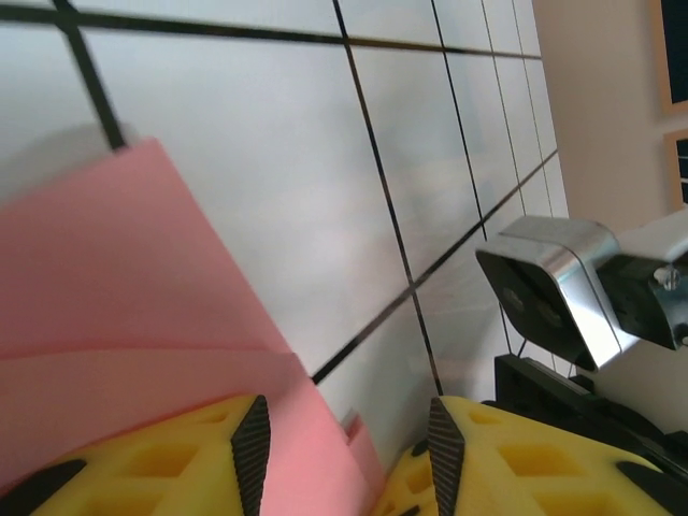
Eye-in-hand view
Operator: How far from the camera would you say the surface at (454, 114) is? No need to be exact. Reply in plain English.
Robot: The estimated depth of the surface at (454, 114) from the camera is 0.24 meters.
Operator: Could you estimate how far the surface at (342, 104) is from the camera? No need to be exact. Reply in plain English.
Robot: From the lens, the surface at (342, 104) is about 0.15 meters away.
Operator: Roughly how much farther back than the surface at (18, 269) is the surface at (171, 102)? No need to be exact. Reply in plain English.
Robot: Seen from the camera, the surface at (171, 102) lies further off than the surface at (18, 269) by about 0.03 meters.
Operator: Pick the farther one: the surface at (614, 373) or the surface at (470, 245). Reply in plain English.
Robot: Between the surface at (614, 373) and the surface at (470, 245), the one lying at greater depth is the surface at (470, 245).
Operator: Where along the depth axis is the surface at (546, 332), counting from the camera? No need to be exact. Reply in plain English.
Robot: The camera is separated from the surface at (546, 332) by 0.13 meters.
Operator: Say how far the surface at (454, 114) is from the surface at (342, 104). No need to be exact. Reply in plain English.
Robot: The straight-line distance between the surface at (454, 114) and the surface at (342, 104) is 0.11 meters.
Operator: Between the surface at (546, 332) and the surface at (470, 245), how far is it? No need to be exact. Reply in plain English.
Robot: The distance from the surface at (470, 245) to the surface at (546, 332) is 0.11 meters.
